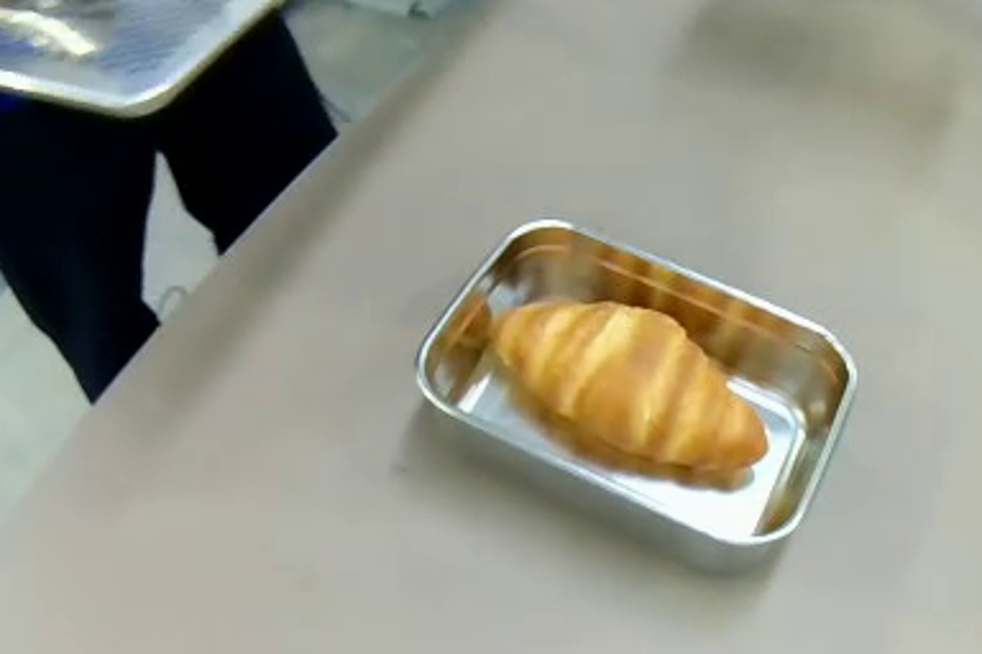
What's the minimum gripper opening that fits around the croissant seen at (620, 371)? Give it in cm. 6.7 cm
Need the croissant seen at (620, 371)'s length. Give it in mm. 141 mm
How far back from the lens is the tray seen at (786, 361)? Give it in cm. 45.2 cm
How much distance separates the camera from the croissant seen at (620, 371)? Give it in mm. 429 mm
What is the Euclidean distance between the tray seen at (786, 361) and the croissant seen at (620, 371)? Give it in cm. 8.6 cm
